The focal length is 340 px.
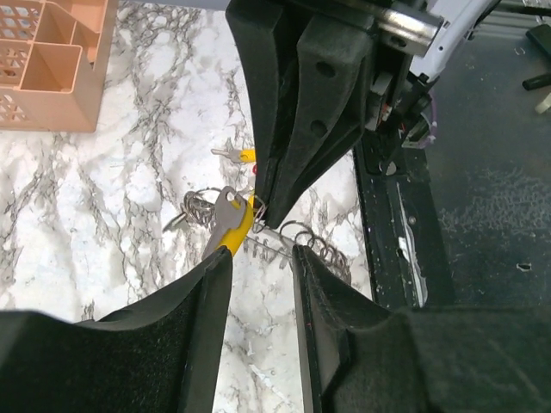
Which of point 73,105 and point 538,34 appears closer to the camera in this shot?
point 73,105

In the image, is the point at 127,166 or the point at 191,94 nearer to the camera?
the point at 127,166

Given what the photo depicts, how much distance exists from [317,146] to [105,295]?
0.391 m

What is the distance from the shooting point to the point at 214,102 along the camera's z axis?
56.9 centimetres

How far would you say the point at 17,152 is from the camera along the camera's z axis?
0.485 meters

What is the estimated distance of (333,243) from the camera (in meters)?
0.506

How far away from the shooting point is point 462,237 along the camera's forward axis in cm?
54.2

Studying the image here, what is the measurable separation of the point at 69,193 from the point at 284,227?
31.1 cm

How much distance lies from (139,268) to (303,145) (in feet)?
1.215

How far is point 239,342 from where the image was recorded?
43.4 cm

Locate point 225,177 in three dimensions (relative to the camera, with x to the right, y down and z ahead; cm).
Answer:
(-8.2, -5.1, 52.0)

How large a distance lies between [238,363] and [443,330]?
437mm

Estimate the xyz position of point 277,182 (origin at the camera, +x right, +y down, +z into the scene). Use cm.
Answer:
(-0.1, -1.5, 17.7)

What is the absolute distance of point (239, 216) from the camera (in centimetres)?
19.5

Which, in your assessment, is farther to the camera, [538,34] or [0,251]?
[538,34]

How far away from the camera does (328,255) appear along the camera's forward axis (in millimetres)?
498

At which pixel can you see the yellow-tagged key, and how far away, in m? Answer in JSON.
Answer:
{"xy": [231, 219], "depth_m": 0.198}

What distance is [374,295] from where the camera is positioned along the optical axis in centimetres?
48.6
